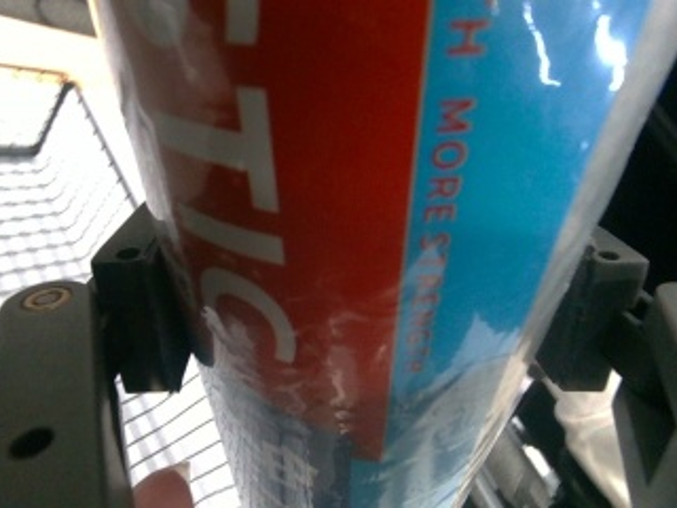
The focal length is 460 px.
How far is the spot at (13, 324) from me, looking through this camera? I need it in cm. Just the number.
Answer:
6.8
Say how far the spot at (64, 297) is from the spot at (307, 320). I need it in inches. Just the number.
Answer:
1.7
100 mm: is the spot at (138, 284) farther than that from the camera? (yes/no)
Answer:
no
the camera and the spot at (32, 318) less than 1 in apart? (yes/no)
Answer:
no
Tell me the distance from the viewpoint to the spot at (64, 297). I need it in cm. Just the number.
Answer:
7.5
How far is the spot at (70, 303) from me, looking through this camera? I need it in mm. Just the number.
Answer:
73
